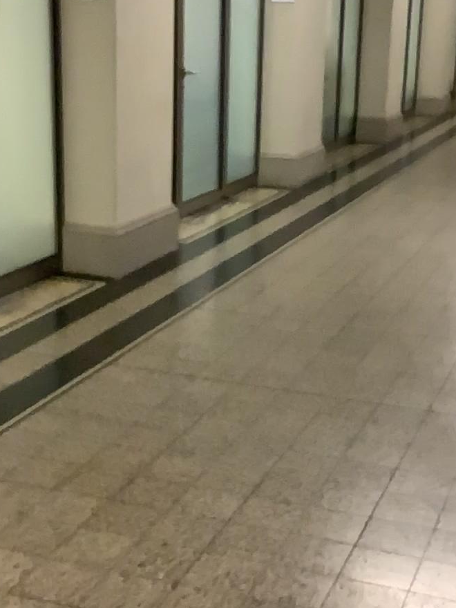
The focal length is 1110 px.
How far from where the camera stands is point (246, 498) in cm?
356

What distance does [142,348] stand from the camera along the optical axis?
16.2 feet

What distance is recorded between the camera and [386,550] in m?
3.24

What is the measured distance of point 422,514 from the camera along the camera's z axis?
11.4 feet

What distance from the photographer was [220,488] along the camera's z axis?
3636 mm

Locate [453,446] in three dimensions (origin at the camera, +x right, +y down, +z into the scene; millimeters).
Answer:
(812, 514, 3984)

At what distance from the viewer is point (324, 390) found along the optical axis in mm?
4506

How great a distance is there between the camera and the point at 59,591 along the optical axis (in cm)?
299

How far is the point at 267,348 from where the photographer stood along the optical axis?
497cm

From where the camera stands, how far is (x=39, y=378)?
4.54m
